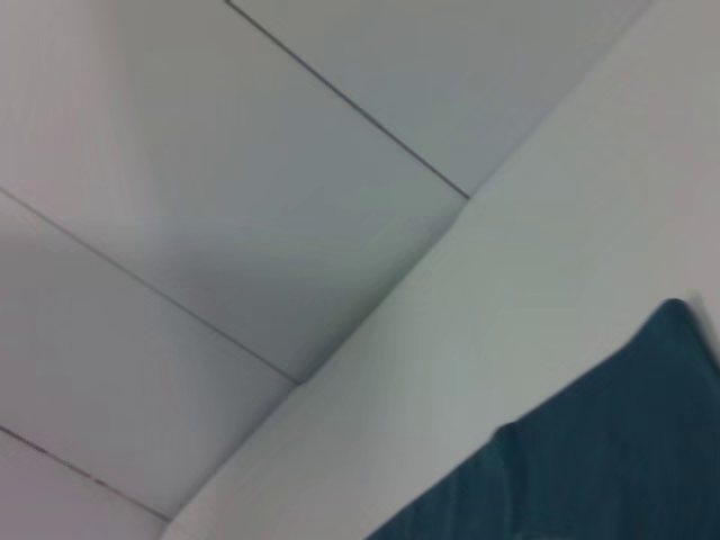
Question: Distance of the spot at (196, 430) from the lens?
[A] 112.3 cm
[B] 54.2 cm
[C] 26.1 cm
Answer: A

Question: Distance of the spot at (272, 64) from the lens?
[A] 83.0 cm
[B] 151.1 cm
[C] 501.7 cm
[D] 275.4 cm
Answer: A

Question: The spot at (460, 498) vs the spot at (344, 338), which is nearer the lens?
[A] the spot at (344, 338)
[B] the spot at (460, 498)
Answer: B

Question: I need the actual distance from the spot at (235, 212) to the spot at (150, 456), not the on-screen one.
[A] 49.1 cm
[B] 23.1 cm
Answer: A

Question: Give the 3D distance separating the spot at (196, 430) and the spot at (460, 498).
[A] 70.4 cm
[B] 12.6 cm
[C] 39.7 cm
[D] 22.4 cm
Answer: A

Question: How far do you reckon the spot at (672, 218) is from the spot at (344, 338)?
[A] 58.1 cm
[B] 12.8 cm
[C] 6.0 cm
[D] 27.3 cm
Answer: A

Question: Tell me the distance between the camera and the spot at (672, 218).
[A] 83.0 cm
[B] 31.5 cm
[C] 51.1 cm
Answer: C

